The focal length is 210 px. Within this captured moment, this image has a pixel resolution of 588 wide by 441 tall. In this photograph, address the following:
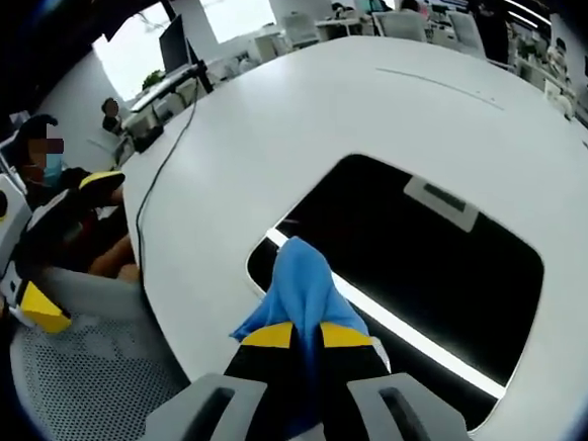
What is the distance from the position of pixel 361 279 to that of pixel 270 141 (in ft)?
0.673

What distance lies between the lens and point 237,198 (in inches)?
8.39

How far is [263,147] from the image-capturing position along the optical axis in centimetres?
25.6

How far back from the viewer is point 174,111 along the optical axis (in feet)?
9.115

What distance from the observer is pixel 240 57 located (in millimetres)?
3568

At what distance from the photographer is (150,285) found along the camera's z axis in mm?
180

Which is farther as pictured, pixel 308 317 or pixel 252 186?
pixel 252 186

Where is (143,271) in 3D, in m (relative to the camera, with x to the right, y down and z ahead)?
(-0.172, 0.056, 0.194)

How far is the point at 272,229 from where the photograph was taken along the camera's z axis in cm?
17.4

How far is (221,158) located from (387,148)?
0.684 ft

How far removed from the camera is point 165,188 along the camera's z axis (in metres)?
0.276

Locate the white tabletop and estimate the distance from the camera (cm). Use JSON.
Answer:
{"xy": [344, 112], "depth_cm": 26.1}

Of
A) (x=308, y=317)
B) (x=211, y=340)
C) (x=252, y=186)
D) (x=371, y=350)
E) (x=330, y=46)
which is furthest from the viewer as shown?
(x=330, y=46)

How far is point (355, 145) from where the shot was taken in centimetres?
21.5

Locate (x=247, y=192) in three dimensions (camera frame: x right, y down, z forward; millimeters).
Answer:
(-47, -29, 214)

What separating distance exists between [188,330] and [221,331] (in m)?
0.033

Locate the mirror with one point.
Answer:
(415, 274)

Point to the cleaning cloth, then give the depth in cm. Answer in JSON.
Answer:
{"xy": [302, 289], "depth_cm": 11.2}

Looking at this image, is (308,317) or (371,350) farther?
(308,317)

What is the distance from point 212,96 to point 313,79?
31.7 centimetres
